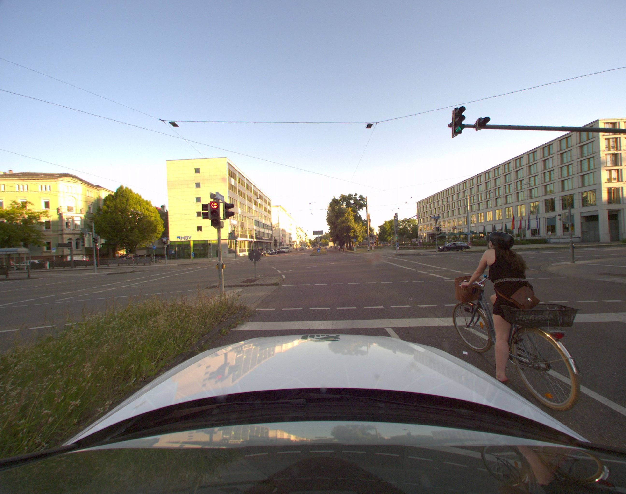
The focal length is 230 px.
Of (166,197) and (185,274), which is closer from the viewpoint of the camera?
(185,274)

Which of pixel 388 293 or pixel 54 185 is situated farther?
pixel 54 185

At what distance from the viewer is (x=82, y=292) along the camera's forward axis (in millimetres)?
11602

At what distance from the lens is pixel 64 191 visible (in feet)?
147

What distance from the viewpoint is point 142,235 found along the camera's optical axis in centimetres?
4866

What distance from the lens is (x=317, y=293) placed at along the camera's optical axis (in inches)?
315

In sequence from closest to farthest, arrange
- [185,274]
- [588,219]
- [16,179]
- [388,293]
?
1. [388,293]
2. [185,274]
3. [16,179]
4. [588,219]

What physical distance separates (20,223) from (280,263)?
178 ft

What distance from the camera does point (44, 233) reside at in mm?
43537

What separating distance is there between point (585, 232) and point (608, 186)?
29.9 feet

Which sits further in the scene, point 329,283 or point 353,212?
point 353,212

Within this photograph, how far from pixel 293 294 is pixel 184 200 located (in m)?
55.7

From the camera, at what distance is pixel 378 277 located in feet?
37.9

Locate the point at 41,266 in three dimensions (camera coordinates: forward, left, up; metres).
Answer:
(31.29, 36.84, -2.78)

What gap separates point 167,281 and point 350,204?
58.6 meters

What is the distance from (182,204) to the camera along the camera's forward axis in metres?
53.6

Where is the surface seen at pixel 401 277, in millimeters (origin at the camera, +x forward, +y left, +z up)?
(11180, -4041, -1512)

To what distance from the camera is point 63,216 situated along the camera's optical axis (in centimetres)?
4350

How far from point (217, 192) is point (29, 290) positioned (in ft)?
47.2

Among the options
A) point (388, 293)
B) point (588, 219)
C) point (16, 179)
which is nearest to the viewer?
point (388, 293)

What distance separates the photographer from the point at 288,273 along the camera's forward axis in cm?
1435

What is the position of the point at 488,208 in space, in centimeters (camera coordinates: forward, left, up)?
(7325, -5364, 1148)

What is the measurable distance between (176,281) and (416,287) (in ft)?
41.9
